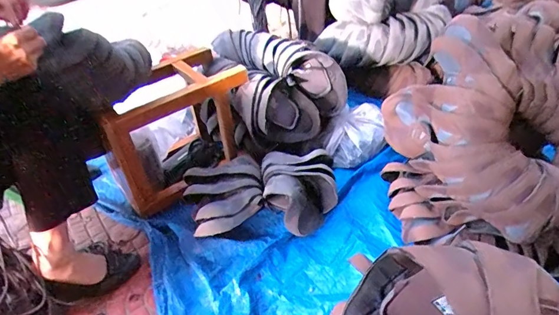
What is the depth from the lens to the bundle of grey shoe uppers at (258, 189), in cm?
99.8
